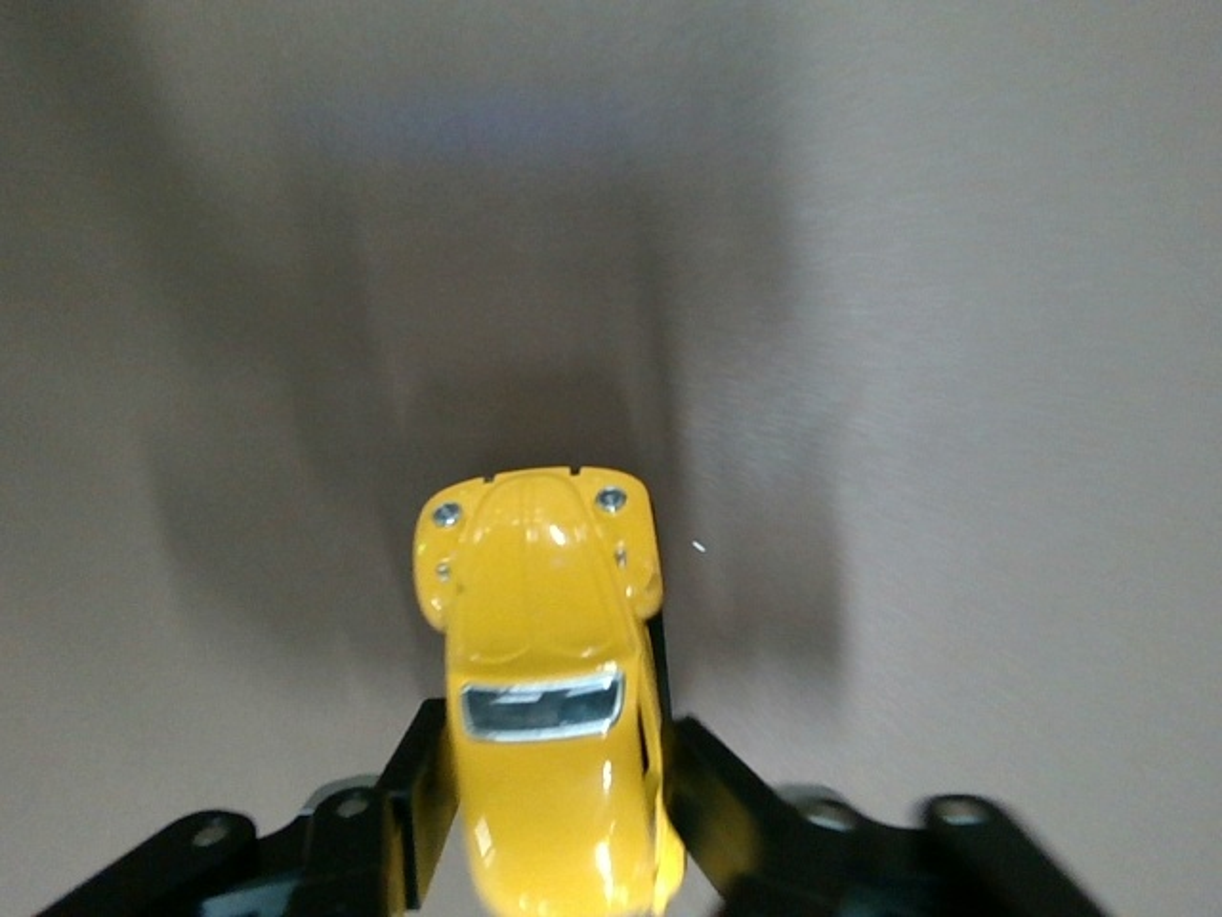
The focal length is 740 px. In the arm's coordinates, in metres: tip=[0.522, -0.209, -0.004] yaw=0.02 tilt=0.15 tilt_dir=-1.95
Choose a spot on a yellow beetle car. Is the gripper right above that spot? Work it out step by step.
Yellow beetle car: at (537, 562)
Where the gripper would land: (567, 730)
Error right in the picture ≈ -0.001 m
Error up in the picture ≈ 0.049 m
Picture right, in the arm's axes = (cos(yaw), sin(yaw)) = (cos(0.02), sin(0.02)) = (1.000, 0.020)
Picture up, in the arm's axes = (-sin(yaw), cos(yaw)) = (-0.020, 1.000)
Move = error right · picture right + error up · picture up = -0.001 · (1.000, 0.020) + 0.049 · (-0.020, 1.000) = (-0.002, 0.049) m
Goal = tip + move = (0.522, -0.209) + (-0.002, 0.049) = (0.520, -0.160) m
Length of the move = √((-0.002)² + 0.049²) = 0.049 m
Lined up (within 0.02 m)? 0.049 ≥ 0.02, so no
